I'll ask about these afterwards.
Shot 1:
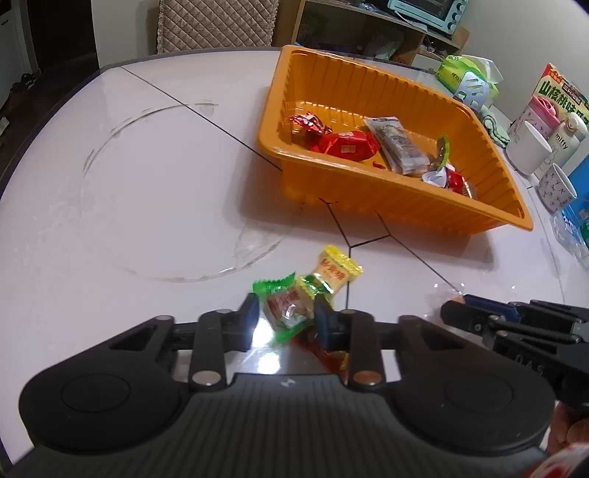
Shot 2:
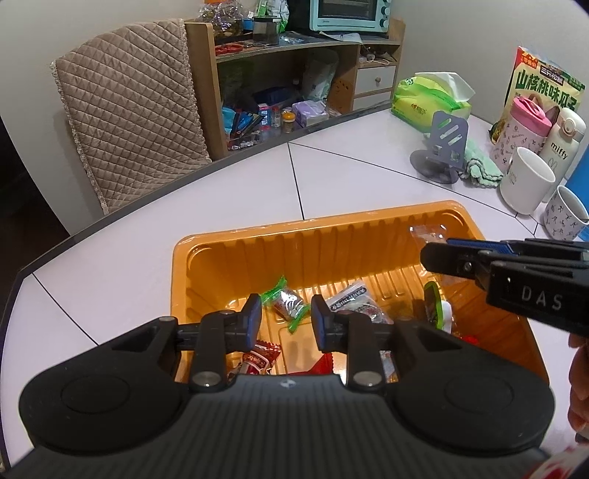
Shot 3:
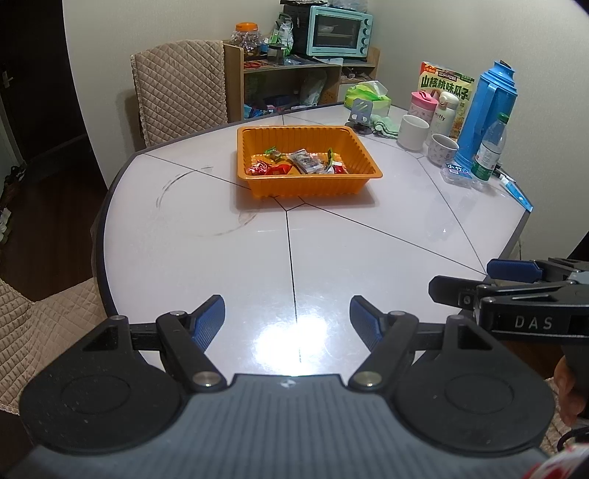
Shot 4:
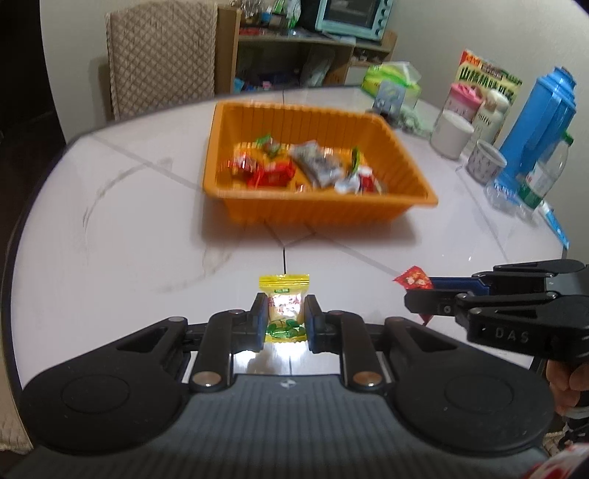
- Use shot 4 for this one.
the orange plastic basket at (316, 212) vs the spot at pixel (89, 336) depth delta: 11.5 centimeters.
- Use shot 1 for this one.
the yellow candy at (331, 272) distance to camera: 18.7 centimeters.
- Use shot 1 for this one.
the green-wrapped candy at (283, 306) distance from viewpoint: 16.8 centimeters.
